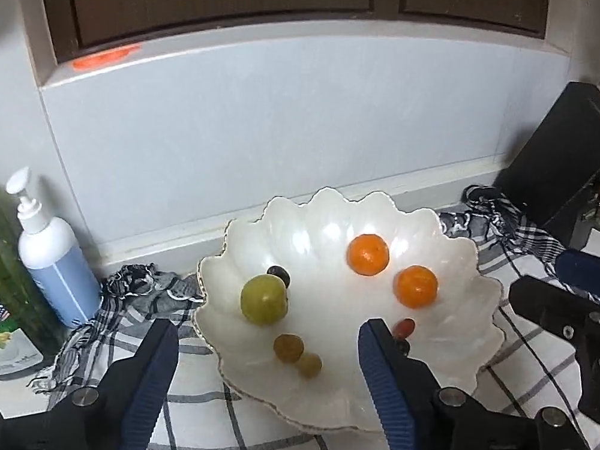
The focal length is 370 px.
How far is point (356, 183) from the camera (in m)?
0.456
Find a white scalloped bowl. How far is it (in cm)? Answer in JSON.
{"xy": [307, 239], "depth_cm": 42.1}
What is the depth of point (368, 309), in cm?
37.1
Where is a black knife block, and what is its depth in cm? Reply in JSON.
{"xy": [573, 152], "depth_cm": 34.4}
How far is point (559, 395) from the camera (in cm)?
26.2
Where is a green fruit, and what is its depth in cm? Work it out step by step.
Position in the image: (264, 304)
Edge pixels: (260, 275), (266, 324)
Size in pixels = sqrt((266 - 260)^2 + (324 - 275)^2) = 49 px
Physical size ≈ 4.8 cm
Depth = focal length * physical size / size in pixels = 370 * 4.8 / 49 = 36.2 cm
